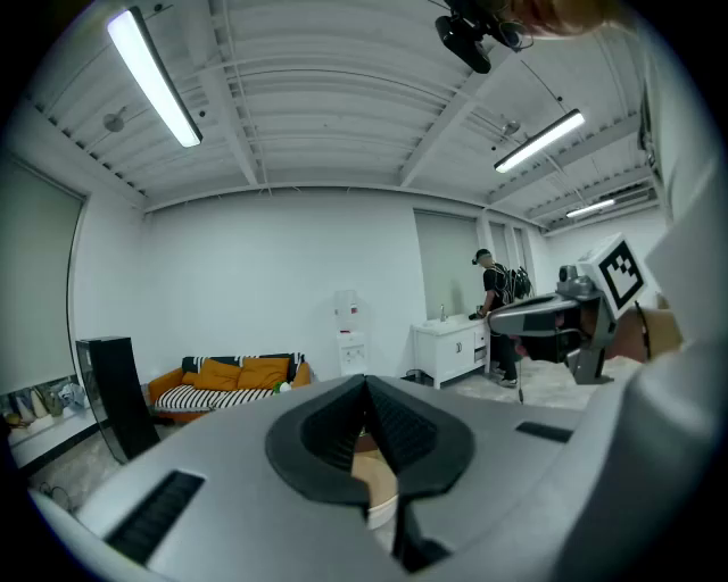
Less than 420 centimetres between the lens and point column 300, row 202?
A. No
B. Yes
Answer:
B.
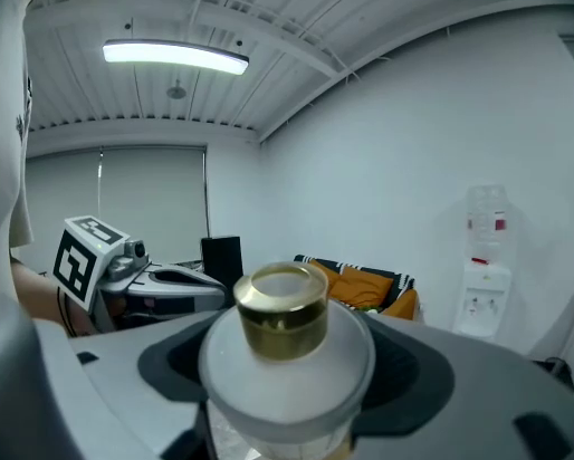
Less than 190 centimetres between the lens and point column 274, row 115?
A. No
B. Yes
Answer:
A.
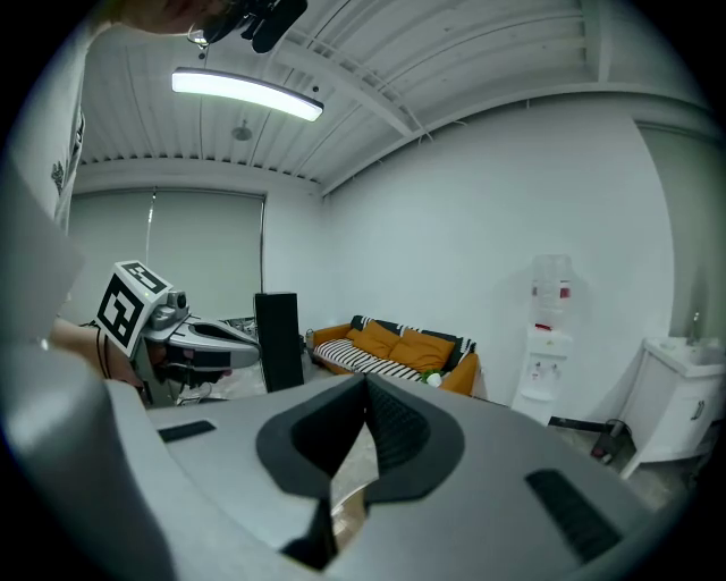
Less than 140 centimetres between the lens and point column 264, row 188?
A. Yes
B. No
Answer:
B.
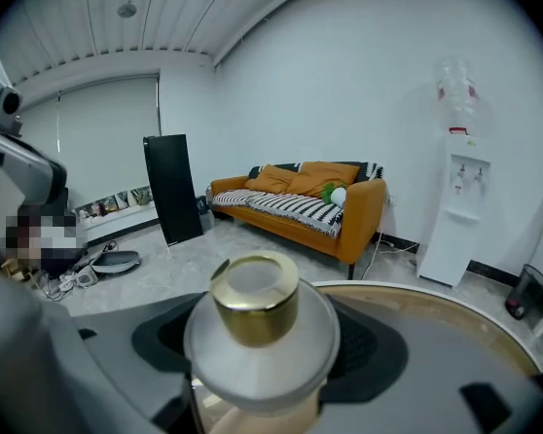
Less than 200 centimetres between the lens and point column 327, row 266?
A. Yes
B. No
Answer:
A.
